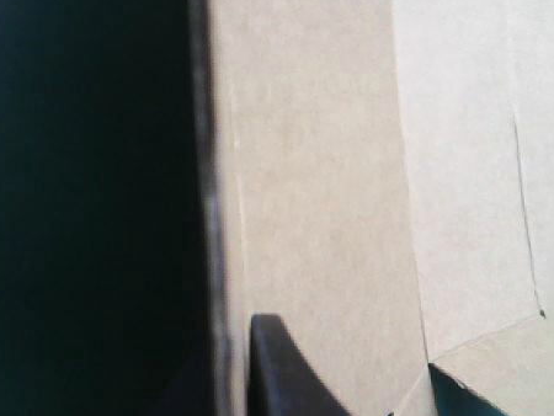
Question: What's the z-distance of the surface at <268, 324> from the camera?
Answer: That's 11.2 cm.

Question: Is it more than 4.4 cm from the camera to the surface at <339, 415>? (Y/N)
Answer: Y

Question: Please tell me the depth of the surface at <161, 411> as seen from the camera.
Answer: That's 8.2 cm.

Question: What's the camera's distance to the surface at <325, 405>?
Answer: The depth is 8.4 cm.

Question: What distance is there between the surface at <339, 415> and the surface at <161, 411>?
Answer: About 2.4 cm.

